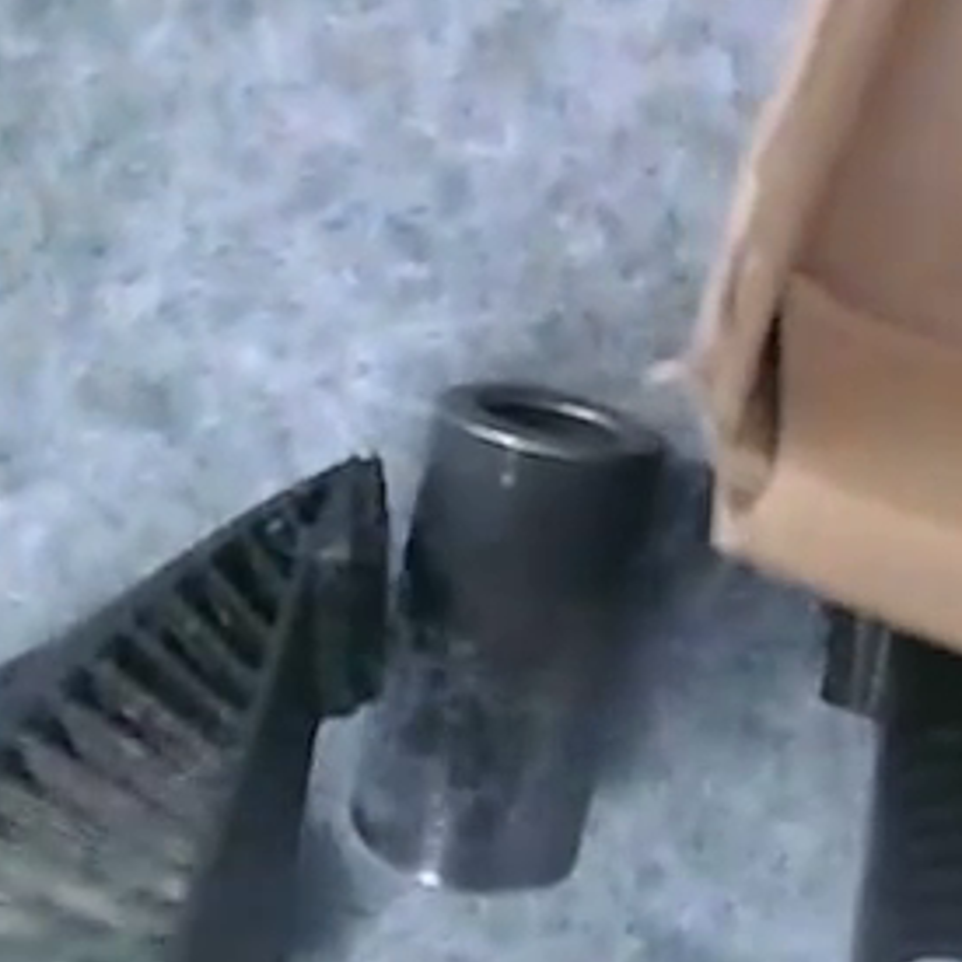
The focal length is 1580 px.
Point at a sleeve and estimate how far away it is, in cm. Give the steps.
Location: (508, 631)
Edge pixels: (464, 889), (574, 397)
Size in the image = sqrt((574 - 464)^2 + (889 - 397)^2) = 504 px
True size ≈ 3.8 cm
Depth = focal length * true size / size in the image = 1580 * 3.8 / 504 = 11.9 cm
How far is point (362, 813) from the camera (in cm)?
12.4
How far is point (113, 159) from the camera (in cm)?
13.4
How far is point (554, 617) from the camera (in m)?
0.116
